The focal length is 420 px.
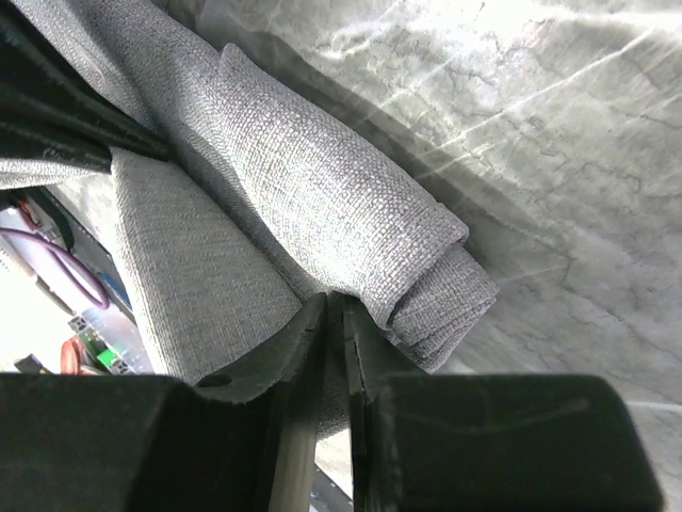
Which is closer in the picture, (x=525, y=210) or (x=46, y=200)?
(x=525, y=210)

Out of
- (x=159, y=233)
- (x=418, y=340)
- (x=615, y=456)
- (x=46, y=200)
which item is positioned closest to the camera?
(x=615, y=456)

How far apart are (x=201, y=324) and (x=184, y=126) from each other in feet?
0.215

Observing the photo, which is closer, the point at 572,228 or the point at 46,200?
the point at 572,228

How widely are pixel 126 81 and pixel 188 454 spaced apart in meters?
0.144

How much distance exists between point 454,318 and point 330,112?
62 mm

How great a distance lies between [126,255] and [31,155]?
0.038 meters

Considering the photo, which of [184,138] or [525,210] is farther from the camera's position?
[184,138]

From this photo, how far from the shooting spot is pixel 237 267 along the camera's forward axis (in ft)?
0.491

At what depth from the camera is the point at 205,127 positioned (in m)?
0.129

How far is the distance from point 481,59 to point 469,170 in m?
0.024

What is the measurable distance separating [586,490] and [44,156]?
0.137m

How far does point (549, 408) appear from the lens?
3.2cm

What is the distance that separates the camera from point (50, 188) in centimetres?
36.1

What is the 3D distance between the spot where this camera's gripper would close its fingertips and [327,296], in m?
0.007

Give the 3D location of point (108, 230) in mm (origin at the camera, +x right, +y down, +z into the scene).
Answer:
(-185, -17, 320)

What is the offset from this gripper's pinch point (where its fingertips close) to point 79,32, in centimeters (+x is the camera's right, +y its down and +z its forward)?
(-9.3, -9.9, 0.1)

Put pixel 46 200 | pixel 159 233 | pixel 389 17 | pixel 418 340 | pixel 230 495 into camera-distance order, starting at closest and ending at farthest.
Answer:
pixel 230 495
pixel 389 17
pixel 418 340
pixel 159 233
pixel 46 200

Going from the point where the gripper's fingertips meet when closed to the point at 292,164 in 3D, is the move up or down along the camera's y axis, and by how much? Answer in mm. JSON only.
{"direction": "up", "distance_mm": 41}

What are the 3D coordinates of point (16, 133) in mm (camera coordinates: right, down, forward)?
(-83, -30, 103)

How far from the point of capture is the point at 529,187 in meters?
0.088

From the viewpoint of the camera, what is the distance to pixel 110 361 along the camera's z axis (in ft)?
2.755

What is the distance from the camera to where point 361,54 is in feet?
0.310

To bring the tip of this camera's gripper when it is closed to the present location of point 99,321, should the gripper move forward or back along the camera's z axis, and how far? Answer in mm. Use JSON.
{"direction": "forward", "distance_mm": 523}

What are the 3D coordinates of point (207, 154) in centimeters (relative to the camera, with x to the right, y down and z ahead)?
(-4.8, -3.4, 14.3)

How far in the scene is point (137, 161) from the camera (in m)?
0.138

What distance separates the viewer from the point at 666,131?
6.8cm
